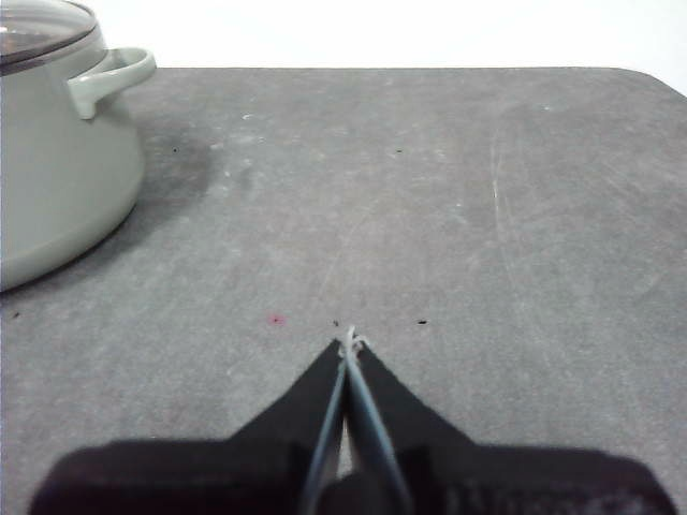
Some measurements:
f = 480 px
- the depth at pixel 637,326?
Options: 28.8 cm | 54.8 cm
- 28.8 cm
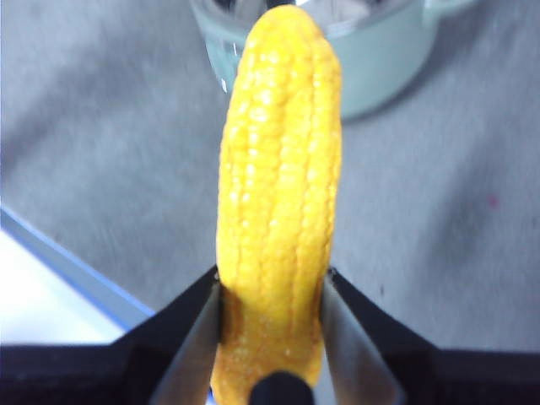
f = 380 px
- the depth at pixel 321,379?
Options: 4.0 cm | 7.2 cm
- 7.2 cm
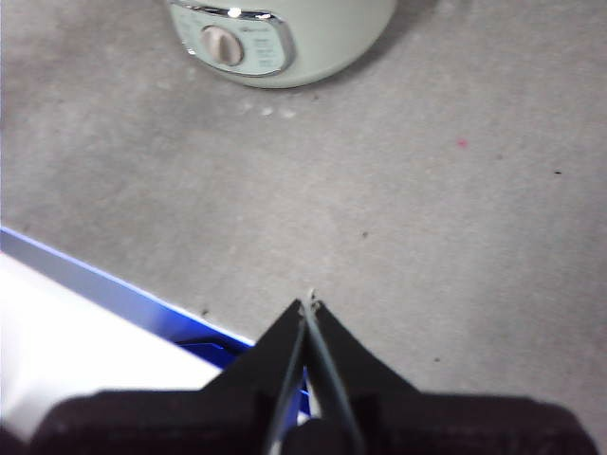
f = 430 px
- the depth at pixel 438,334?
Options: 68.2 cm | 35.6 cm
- 35.6 cm
